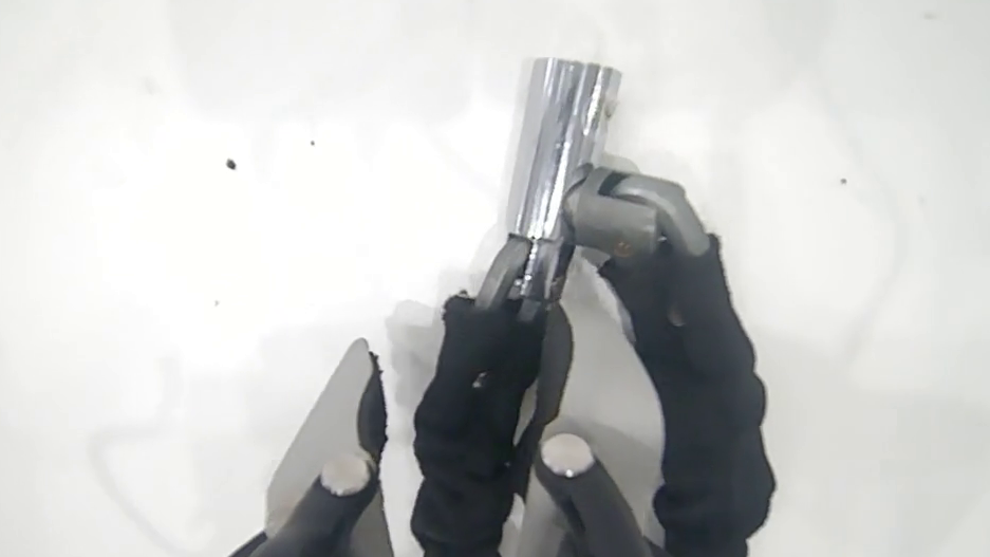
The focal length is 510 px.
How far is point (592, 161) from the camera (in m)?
0.112
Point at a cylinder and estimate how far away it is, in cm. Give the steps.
Pixel: (567, 106)
Endpoints: (523, 298), (578, 62)
Span in the image = sqrt((578 - 523)**2 + (298 - 62)**2) = 242 px
Real span ~ 5.1 cm
Distance = focal length * real span / span in the image = 510 * 5.1 / 242 = 10.7 cm
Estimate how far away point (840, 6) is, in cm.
10.0
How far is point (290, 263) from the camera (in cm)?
13.6
